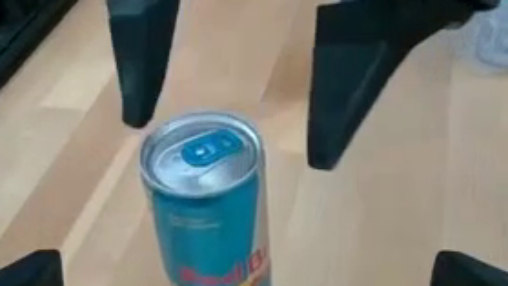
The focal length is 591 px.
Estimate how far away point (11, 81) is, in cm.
55.3
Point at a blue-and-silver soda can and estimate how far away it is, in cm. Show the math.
Pixel: (210, 234)
Edges: (157, 239), (268, 234)
Span in pixels = sqrt((268 - 157)^2 + (239 - 234)^2) = 111 px
Actual span ≈ 4.9 cm
Distance = focal length * actual span / span in pixels = 591 * 4.9 / 111 = 26.1 cm
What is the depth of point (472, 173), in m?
0.389
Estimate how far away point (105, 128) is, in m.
0.481
